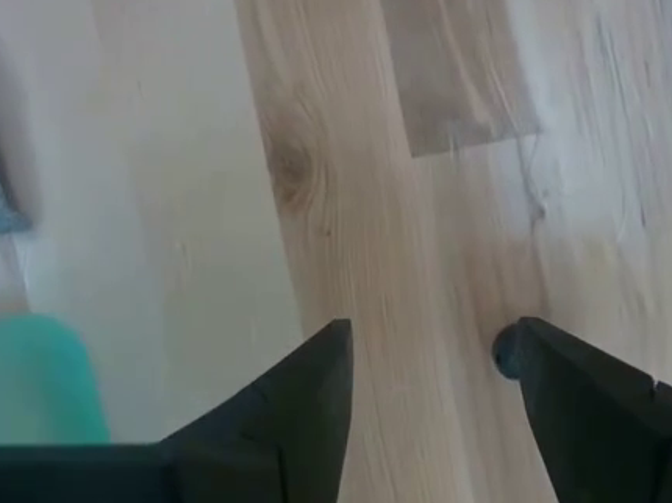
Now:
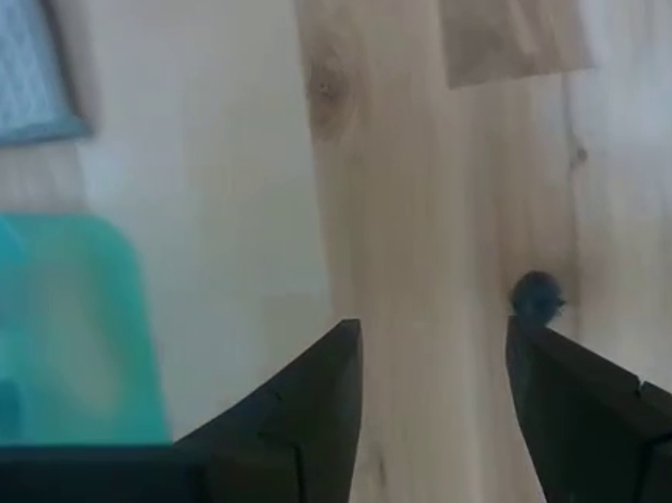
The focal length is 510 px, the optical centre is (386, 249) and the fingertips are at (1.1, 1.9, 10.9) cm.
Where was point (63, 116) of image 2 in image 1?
out of view
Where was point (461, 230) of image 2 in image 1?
[436, 293]
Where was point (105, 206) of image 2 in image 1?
[46, 302]
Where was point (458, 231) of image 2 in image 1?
[433, 295]
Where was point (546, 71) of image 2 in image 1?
[501, 137]
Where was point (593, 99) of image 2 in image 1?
[545, 161]
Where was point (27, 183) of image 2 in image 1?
out of view
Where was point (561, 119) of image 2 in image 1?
[519, 180]
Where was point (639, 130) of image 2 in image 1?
[589, 187]
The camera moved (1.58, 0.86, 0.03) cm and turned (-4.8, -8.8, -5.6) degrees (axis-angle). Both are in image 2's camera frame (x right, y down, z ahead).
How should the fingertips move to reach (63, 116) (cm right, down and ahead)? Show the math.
Match in image 1: out of view, so can't triangulate
Depth ≈ 17.0 cm
Right of the camera = (x - centre x) × depth / focal length = (63 - 386) × 17.0 / 510 = -10.8 cm
Down from the camera = (y - centre y) × depth / focal length = (116 - 249) × 17.0 / 510 = -4.4 cm
Offset = (right, down, depth) - fingertips = (-10.8, -4.4, 17.0) - (1.1, 1.9, 10.9) = (-11.9, -6.3, 6.1) cm
Would closing now pinch that exact spot? no
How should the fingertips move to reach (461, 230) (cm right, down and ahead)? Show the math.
Match in image 1: (436, 293)
Lens distortion: small
Corrected for the turn = (436, 293) rotated by (4.8, 8.8, 5.6) degrees = (514, 259)
Disparity in x = 514 - 461 = 53 px
Pixels from centre = 514 - 386 = 128 px
Depth = (focal length × move right - pixels from centre × move ahead) / disparity = (510 × 1.58 - 128 × 0.03) / 53 = (805.8 - 3.84) / 53 = 801.96 / 53 = 15.1 cm
Right of the camera = (x - centre x) × depth / focal length = (461 - 386) × 15.1 / 510 = 2.2 cm
Down from the camera = (y - centre y) × depth / focal length = (230 - 249) × 15.1 / 510 = -0.6 cm
Offset = (right, down, depth) - fingertips = (2.2, -0.6, 15.1) - (1.1, 1.9, 10.9) = (1.1, -2.5, 4.2) cm
Would closing now pinch that exact spot? no
